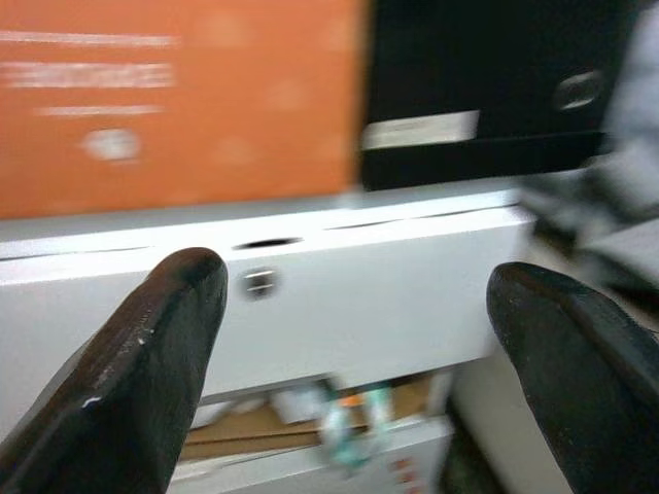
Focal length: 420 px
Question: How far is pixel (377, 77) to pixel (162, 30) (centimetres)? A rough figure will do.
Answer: 12

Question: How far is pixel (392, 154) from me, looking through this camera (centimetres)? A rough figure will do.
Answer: 28

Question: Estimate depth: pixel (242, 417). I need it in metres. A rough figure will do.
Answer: 0.38

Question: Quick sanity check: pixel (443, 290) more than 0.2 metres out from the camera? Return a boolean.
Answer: true

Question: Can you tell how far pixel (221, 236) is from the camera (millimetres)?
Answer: 273

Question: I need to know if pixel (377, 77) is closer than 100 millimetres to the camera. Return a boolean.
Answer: false

